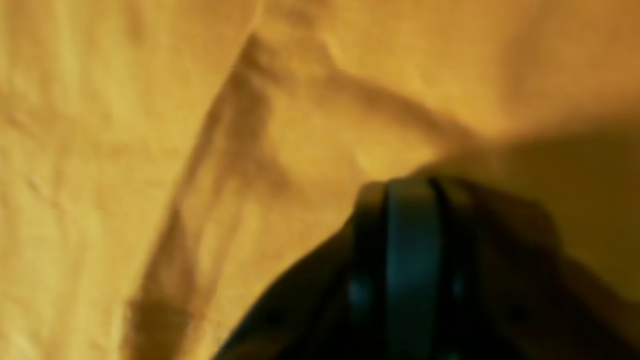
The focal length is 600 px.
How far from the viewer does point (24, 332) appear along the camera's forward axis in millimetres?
180

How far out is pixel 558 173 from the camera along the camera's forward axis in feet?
0.34

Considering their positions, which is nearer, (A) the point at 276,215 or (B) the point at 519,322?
(B) the point at 519,322

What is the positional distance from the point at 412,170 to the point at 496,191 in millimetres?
18

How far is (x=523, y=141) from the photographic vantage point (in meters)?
0.10

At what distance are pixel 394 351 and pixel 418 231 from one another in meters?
0.02

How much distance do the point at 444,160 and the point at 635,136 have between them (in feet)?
0.11

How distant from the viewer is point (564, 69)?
0.329 feet

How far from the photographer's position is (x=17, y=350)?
0.599ft

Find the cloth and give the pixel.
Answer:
[128,78]

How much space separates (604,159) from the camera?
0.10m

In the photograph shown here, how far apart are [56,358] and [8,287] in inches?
0.95

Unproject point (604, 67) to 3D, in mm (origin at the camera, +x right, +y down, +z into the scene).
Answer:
(48, -19, 97)

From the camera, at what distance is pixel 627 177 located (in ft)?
0.32

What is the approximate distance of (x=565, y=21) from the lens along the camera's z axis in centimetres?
9.9

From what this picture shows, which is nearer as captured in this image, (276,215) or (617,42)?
(617,42)

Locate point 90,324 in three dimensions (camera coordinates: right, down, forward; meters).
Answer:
(-0.061, 0.039, 0.167)
